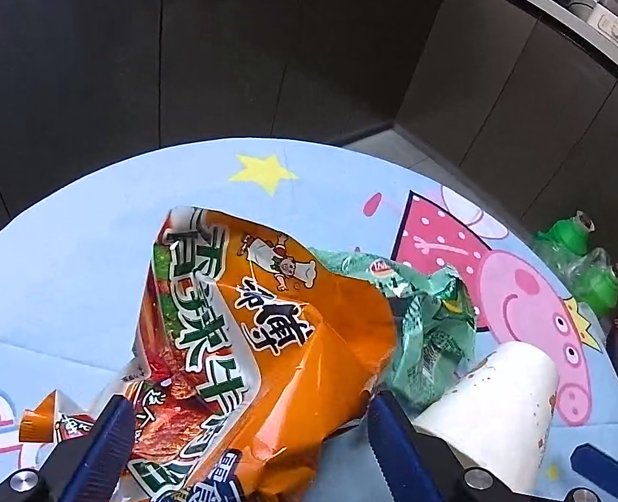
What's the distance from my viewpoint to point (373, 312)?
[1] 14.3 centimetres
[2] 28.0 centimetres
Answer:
[1] 14.3 centimetres
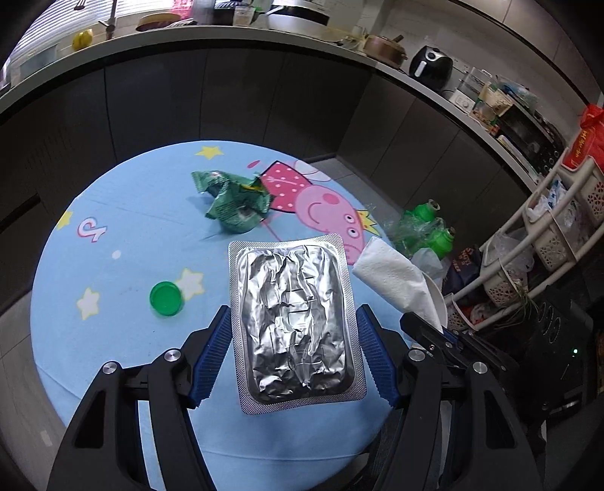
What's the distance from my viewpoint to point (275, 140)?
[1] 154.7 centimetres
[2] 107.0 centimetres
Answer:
[2] 107.0 centimetres
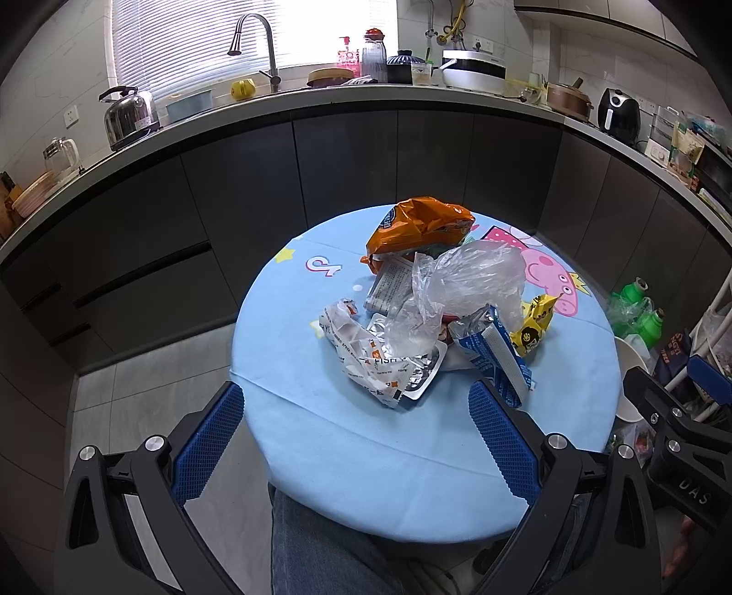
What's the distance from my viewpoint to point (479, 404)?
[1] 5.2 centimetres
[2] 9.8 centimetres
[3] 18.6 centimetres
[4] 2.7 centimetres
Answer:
[2] 9.8 centimetres
